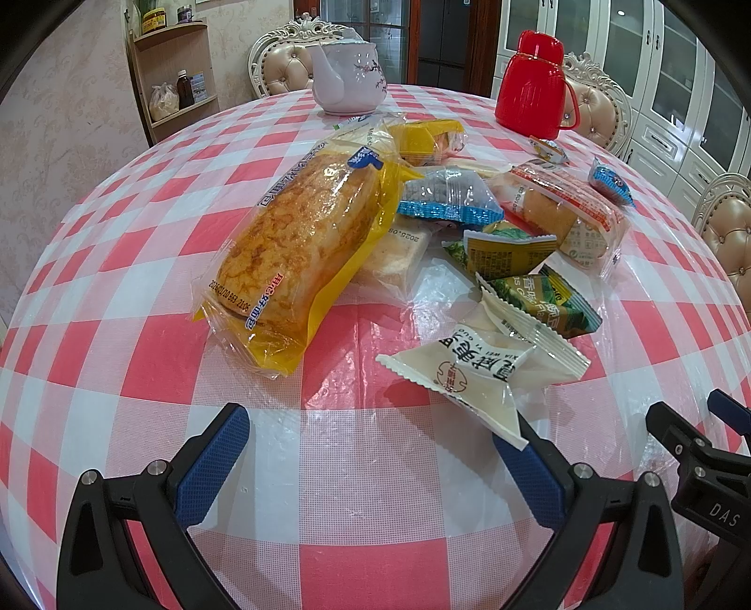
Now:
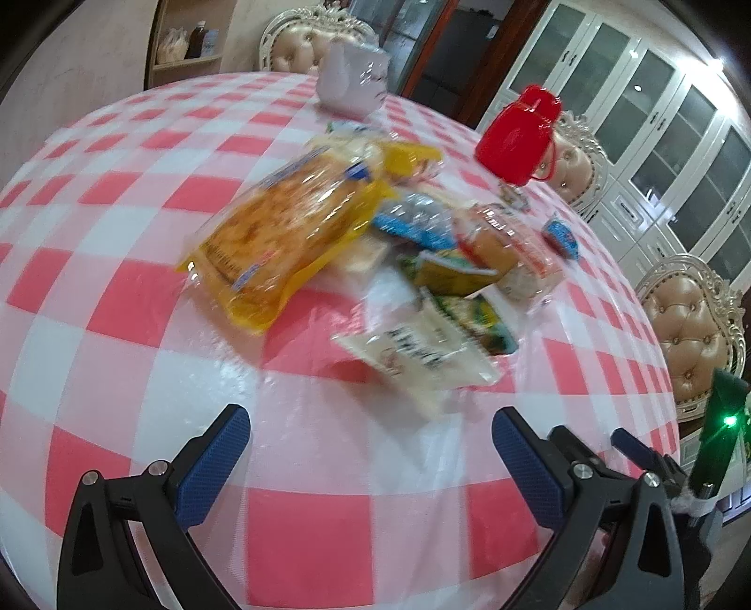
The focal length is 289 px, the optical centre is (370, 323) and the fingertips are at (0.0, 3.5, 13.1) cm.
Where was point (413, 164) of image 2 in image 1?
[433, 141]
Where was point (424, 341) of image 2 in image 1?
[489, 342]
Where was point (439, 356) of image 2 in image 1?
[510, 359]
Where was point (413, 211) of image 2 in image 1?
[445, 189]
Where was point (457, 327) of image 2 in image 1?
[527, 313]
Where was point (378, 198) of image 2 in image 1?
[396, 183]
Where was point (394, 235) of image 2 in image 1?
[432, 219]
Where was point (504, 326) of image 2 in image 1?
[580, 298]
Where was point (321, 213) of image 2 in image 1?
[331, 216]
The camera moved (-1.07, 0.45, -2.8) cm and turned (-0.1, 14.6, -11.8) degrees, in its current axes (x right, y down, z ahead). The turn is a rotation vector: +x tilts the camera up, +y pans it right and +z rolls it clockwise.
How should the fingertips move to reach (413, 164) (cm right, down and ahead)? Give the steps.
Match in image 1: (433, 141)
Lens distortion: too large to triangulate
Depth by eye ≈ 23.8 cm
Right of the camera ≈ 4.0 cm
Down from the camera ≈ -14.8 cm
From the fingertips = (right, down, depth) − fingertips = (4.0, -14.8, 23.8) − (0.0, 3.5, 13.1) = (4.0, -18.3, 10.7) cm
If I closed now, would that point be between the fingertips? no
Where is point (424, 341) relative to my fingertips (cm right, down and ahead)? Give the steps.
Match in image 1: (489, 342)
Lens distortion: too large to triangulate
Depth by eye ≈ 14.0 cm
Right of the camera = (x − centre x) × depth / focal length = (424 − 370) × 14.0 / 289 = 2.6 cm
Down from the camera = (y − centre y) × depth / focal length = (341 − 323) × 14.0 / 289 = 0.9 cm
From the fingertips = (right, down, depth) − fingertips = (2.6, 0.9, 14.0) − (0.0, 3.5, 13.1) = (2.6, -2.6, 0.9) cm
If I closed now, would that point be between the fingertips? no
